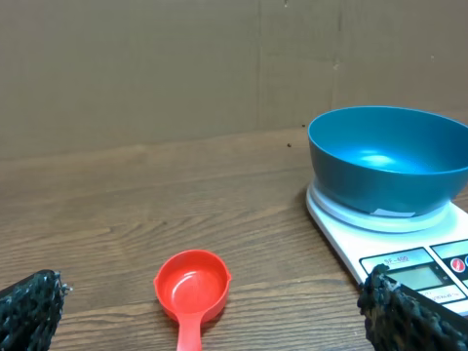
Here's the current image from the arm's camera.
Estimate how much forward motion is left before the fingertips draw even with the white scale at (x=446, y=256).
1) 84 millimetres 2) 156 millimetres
2) 156 millimetres
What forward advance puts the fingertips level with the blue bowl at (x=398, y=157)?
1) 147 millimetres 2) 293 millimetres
2) 293 millimetres
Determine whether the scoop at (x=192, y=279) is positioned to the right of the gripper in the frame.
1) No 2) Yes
1) No
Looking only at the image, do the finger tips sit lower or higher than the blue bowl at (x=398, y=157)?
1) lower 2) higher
1) lower
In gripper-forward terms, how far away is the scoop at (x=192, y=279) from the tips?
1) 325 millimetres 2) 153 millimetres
2) 153 millimetres
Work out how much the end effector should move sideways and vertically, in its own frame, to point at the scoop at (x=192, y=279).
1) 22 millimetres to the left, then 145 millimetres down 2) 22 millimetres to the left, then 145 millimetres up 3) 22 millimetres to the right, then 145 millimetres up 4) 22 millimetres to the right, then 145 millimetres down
1) 22 millimetres to the left, then 145 millimetres down
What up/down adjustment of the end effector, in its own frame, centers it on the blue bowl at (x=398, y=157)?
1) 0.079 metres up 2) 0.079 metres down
2) 0.079 metres down
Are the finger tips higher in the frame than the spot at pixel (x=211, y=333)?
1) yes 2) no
1) yes
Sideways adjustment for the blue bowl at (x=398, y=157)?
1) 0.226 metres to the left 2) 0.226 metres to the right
2) 0.226 metres to the right
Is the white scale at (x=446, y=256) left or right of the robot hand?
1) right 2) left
1) right
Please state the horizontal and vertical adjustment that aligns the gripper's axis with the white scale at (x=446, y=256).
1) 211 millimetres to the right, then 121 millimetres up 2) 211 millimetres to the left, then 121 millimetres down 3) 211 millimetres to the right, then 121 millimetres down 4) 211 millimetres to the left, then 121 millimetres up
3) 211 millimetres to the right, then 121 millimetres down
